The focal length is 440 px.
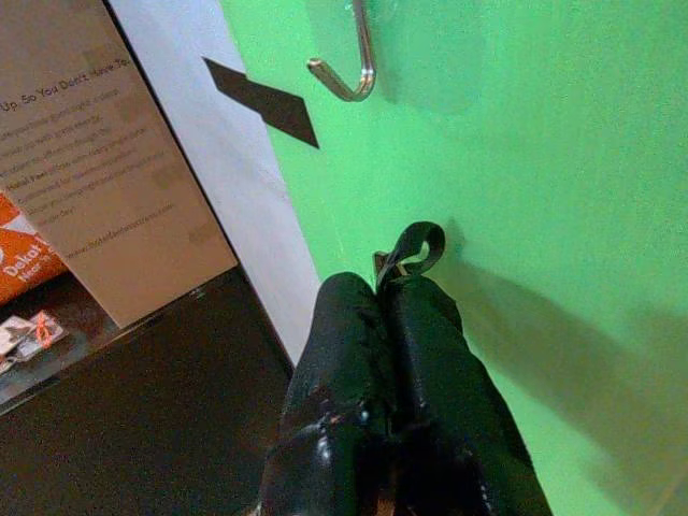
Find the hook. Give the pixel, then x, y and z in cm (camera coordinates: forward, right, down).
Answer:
(368, 52), at (8.6, 0.5, -4.0)

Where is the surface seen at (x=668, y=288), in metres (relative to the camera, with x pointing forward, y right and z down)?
(0.063, 0.047, 0.005)

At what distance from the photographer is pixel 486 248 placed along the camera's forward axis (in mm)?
92

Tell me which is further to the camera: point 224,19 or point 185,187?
point 185,187

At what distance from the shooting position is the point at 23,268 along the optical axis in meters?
0.618

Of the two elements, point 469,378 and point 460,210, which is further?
point 460,210

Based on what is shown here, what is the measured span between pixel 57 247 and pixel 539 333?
50.0 cm

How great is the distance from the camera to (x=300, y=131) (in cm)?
15.3

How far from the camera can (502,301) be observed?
0.096 metres

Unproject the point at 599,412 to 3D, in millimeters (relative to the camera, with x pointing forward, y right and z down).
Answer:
(88, 52, 33)

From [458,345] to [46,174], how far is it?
47.2cm

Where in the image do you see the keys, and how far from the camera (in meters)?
[417, 249], 0.101 meters

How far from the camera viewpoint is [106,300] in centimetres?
50.8

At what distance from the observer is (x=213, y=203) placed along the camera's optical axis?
50.4 centimetres

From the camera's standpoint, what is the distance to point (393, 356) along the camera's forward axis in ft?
0.240

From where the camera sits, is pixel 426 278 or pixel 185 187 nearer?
pixel 426 278

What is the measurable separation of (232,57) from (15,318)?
0.627m

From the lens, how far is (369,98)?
101 mm

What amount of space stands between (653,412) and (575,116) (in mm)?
54
